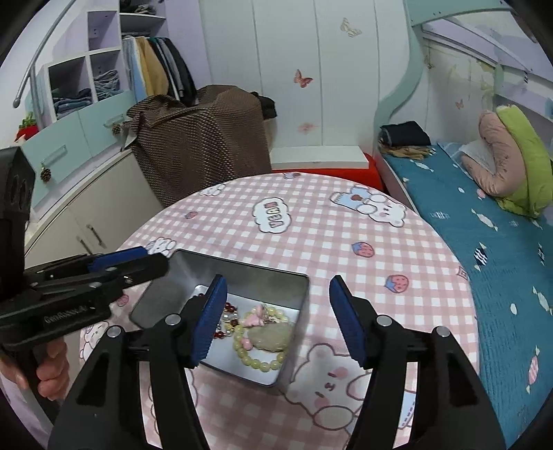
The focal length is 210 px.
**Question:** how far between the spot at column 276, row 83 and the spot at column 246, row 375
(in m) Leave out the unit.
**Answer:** 1.495

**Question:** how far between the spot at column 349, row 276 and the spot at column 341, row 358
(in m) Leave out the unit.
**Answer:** 0.100

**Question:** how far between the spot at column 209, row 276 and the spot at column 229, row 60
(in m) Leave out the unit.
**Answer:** 1.477

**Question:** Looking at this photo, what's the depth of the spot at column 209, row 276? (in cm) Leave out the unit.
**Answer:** 22.3

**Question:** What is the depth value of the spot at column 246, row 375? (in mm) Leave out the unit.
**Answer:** 163

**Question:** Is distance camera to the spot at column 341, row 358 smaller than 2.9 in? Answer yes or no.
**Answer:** no

